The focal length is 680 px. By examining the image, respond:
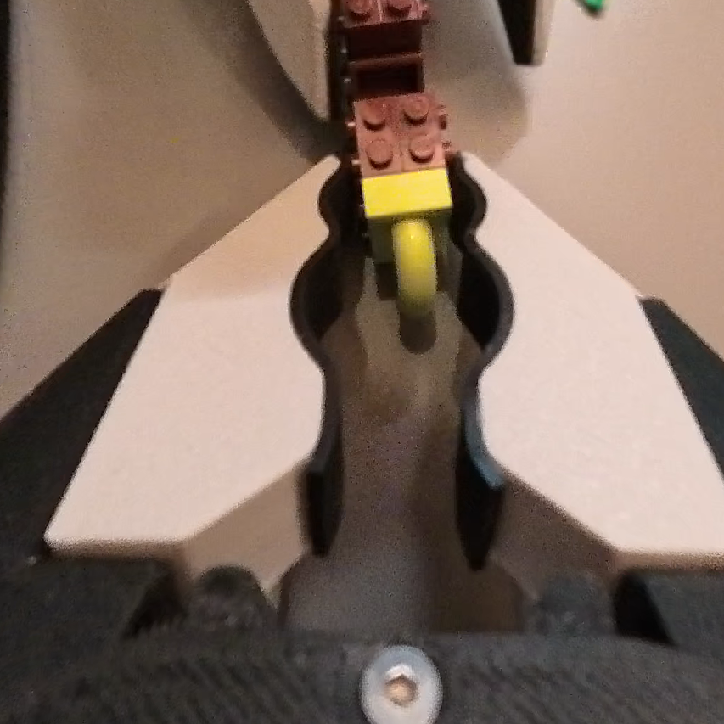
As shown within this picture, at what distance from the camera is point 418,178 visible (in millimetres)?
119

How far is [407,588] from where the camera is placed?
0.485ft

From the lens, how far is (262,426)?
7.9 centimetres

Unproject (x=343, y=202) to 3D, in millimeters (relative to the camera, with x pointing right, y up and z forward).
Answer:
(-3, 30, 121)

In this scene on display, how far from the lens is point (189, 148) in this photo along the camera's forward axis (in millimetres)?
161

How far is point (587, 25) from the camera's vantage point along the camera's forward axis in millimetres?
155

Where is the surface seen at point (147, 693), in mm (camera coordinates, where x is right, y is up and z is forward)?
(-15, -23, 57)

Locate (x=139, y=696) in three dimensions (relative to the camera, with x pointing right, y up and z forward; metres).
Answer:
(-0.016, -0.023, 0.057)

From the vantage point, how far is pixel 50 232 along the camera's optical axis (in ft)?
0.53

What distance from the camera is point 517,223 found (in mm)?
105

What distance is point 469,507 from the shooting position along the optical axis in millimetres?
83

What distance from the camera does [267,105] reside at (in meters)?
0.16
